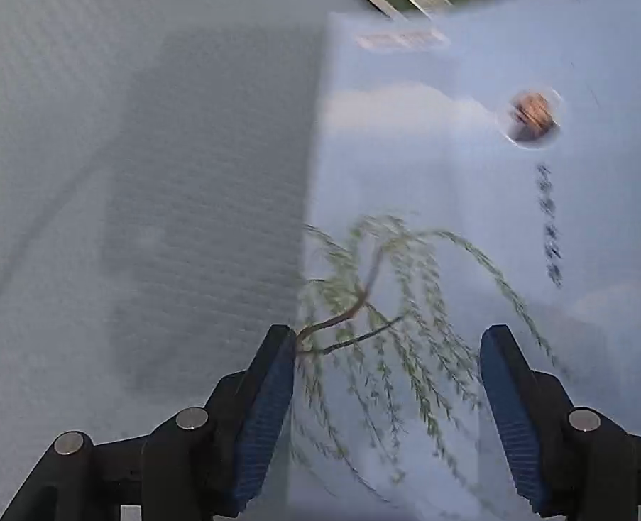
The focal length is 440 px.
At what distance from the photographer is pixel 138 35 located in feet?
0.52

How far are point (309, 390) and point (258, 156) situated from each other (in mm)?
94

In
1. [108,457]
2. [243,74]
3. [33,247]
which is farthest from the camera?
[243,74]

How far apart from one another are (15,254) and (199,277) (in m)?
0.07

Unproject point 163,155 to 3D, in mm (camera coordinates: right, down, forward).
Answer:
(-61, -39, 157)

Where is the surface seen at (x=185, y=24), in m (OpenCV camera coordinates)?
(-0.064, -0.102, 0.168)

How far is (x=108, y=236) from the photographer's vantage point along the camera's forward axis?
5.67 inches

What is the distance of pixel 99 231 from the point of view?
143 millimetres

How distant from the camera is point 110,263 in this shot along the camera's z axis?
0.469 ft

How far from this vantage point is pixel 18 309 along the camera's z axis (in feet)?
0.41

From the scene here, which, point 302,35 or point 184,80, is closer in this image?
point 184,80

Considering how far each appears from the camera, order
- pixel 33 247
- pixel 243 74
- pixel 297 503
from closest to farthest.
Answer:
pixel 33 247 → pixel 297 503 → pixel 243 74

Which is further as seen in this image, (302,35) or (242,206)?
(302,35)

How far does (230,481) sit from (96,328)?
9.1 cm

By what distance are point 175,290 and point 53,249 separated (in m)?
0.05

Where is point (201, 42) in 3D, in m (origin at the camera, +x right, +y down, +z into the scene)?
(-0.055, -0.093, 0.170)

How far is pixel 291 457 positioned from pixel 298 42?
18.3 cm

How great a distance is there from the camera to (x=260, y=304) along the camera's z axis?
0.17 meters

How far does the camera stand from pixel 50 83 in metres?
0.14

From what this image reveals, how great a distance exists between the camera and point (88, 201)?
0.466 ft

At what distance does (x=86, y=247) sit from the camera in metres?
0.14

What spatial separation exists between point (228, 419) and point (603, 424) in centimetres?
7.9

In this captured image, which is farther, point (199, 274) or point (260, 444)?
point (199, 274)
